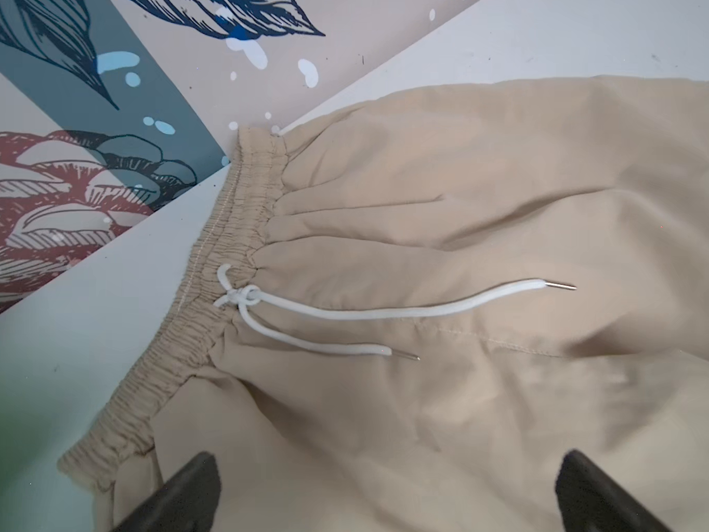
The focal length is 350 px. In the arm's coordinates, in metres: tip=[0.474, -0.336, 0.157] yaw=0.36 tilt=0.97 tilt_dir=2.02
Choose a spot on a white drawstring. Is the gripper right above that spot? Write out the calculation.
White drawstring: at (248, 296)
Going straight down, the gripper lands at: (412, 472)
Offset right in the picture ~ -0.126 m
Offset up in the picture ~ 0.117 m
Picture right, in the arm's axes = (cos(yaw), sin(yaw)) = (cos(0.36), sin(0.36)) = (0.936, 0.352)
Picture up, in the arm's axes = (-sin(yaw), cos(yaw)) = (-0.352, 0.936)
Move = offset right * picture right + offset up * picture up = -0.126 * (0.936, 0.352) + 0.117 * (-0.352, 0.936) = (-0.159, 0.065) m
Target = tip + move = (0.474, -0.336) + (-0.159, 0.065) = (0.315, -0.271) m
Length of the move = sqrt((-0.159)**2 + 0.065**2) = 0.172 m
Lined up (within 0.02 m)? 0.172 >= 0.02, so no
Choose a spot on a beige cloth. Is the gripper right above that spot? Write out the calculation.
Beige cloth: at (698, 200)
Going straight down, the gripper lands at: (412, 472)
Offset right in the picture ~ 0.226 m
Offset up in the picture ~ 0.169 m
Picture right, in the arm's axes = (cos(yaw), sin(yaw)) = (cos(0.36), sin(0.36)) = (0.936, 0.352)
Picture up, in the arm's axes = (-sin(yaw), cos(yaw)) = (-0.352, 0.936)
Move = offset right * picture right + offset up * picture up = 0.226 * (0.936, 0.352) + 0.169 * (-0.352, 0.936) = (0.152, 0.238) m
Target = tip + move = (0.474, -0.336) + (0.152, 0.238) = (0.626, -0.098) m
Length of the move = sqrt(0.152**2 + 0.238**2) = 0.282 m
Lined up (within 0.02 m)? 0.282 >= 0.02, so no
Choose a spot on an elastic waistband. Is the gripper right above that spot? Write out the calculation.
Elastic waistband: at (119, 437)
Going straight down, the gripper lands at: (412, 472)
Offset right in the picture ~ -0.192 m
Offset up in the picture ~ 0.021 m
Picture right, in the arm's axes = (cos(yaw), sin(yaw)) = (cos(0.36), sin(0.36)) = (0.936, 0.352)
Picture up, in the arm's axes = (-sin(yaw), cos(yaw)) = (-0.352, 0.936)
Move = offset right * picture right + offset up * picture up = -0.192 * (0.936, 0.352) + 0.021 * (-0.352, 0.936) = (-0.187, -0.048) m
Target = tip + move = (0.474, -0.336) + (-0.187, -0.048) = (0.287, -0.384) m
Length of the move = sqrt((-0.187)**2 + (-0.048)**2) = 0.193 m
Lined up (within 0.02 m)? 0.193 >= 0.02, so no
